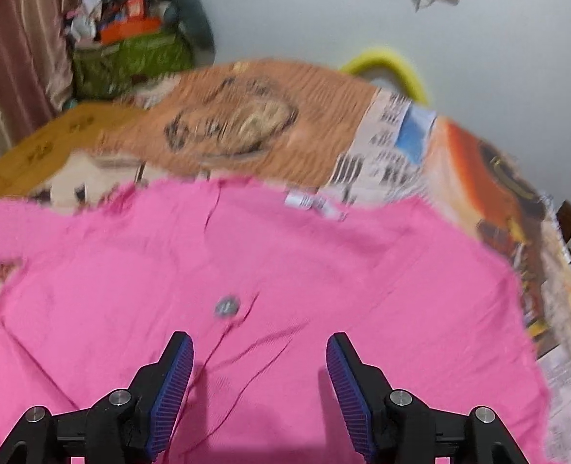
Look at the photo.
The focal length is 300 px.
How far does the camera sit from the pink shirt at x=247, y=285?
About 17.0 cm.
For this image, determine the depth of the spot at pixel x=97, y=170.
About 38.8 cm.
Of the spot at pixel x=69, y=390 and the spot at pixel x=498, y=225, which has the smaller depth?
The spot at pixel x=69, y=390.
Can you tell how much farther the camera is from the spot at pixel x=134, y=85 than from the spot at pixel x=265, y=375?
About 80.8 cm.
How far away does the spot at pixel x=296, y=16 sit from the point where this was shot?
About 107.9 cm.
How far does the pink shirt at x=247, y=285 sit from the spot at pixel x=97, y=170?
About 36.6 cm.
In this picture, how far from the camera is the spot at pixel x=147, y=182?
About 39.7 cm.
what is distance between the spot at pixel x=296, y=16 and the spot at pixel x=134, y=85
About 74.7 cm.
